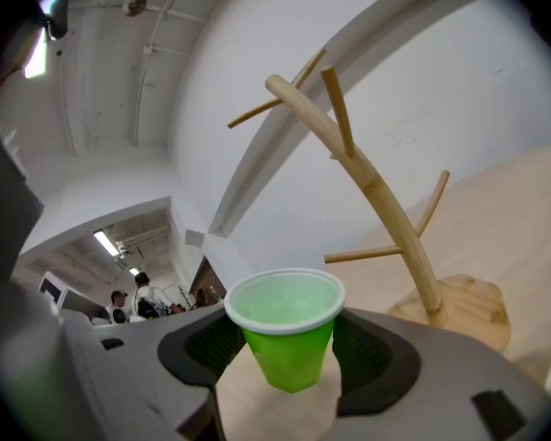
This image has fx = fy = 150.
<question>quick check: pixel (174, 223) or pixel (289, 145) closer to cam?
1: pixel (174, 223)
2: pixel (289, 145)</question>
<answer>2</answer>
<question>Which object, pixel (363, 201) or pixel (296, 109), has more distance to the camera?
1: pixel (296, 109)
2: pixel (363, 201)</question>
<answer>2</answer>
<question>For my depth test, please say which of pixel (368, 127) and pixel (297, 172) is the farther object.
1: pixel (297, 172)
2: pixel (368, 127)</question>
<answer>1</answer>
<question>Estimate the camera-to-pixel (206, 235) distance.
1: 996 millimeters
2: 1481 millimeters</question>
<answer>2</answer>
